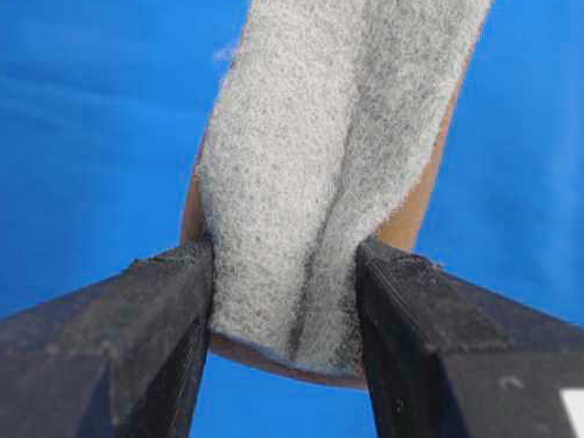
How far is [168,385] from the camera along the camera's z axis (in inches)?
5.23

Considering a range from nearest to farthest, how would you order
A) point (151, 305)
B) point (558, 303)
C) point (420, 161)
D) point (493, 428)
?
point (493, 428) → point (151, 305) → point (420, 161) → point (558, 303)

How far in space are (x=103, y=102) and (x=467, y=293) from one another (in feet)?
0.791

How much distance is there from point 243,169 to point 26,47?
0.217 m

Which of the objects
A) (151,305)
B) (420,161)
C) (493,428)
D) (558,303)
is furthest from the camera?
(558,303)

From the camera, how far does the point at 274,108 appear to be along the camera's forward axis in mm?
150

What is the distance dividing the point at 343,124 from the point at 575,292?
0.190 m

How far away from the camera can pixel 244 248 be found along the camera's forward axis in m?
0.150

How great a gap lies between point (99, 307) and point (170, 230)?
0.650ft

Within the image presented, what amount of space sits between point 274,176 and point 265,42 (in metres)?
0.027

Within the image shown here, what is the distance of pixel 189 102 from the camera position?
0.323 m

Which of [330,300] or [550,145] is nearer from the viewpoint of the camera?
[330,300]

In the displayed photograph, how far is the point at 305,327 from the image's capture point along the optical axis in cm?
15.3

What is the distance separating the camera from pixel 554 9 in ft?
1.136

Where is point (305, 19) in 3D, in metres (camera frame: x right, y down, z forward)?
(0.003, -0.040, 0.150)

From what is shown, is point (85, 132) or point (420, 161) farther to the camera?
point (85, 132)

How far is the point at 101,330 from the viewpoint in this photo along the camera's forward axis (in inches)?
3.88

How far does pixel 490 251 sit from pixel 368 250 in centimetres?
17.6

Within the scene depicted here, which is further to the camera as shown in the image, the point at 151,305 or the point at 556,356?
the point at 151,305

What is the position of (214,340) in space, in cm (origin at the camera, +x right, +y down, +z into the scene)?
(-1.7, 2.7, 16.7)

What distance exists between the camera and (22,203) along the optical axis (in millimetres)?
305

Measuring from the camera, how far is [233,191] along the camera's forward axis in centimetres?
14.9

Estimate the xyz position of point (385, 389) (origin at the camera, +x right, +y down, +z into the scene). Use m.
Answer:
(0.016, 0.029, 0.126)
